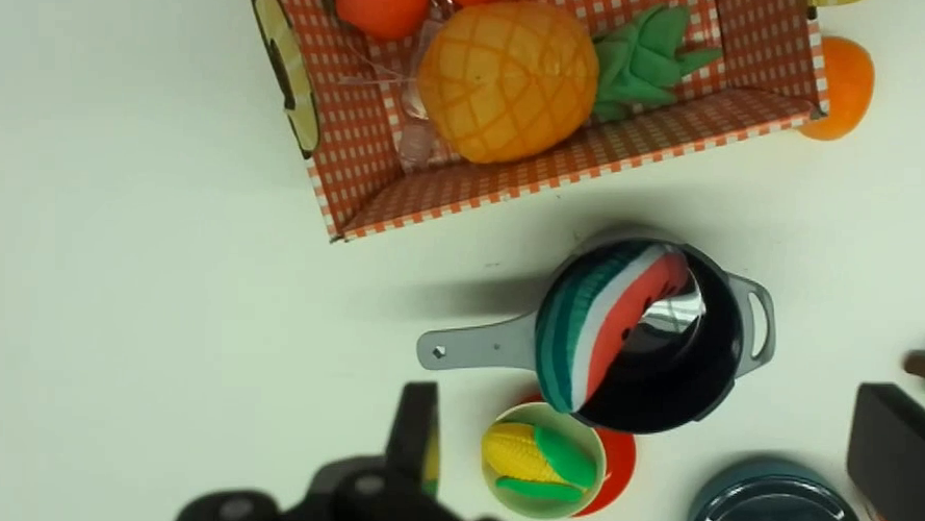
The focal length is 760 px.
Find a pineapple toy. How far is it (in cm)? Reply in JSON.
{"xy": [517, 75], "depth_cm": 39.6}
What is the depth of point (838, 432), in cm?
51.7
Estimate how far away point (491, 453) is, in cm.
48.8
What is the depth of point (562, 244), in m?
0.499
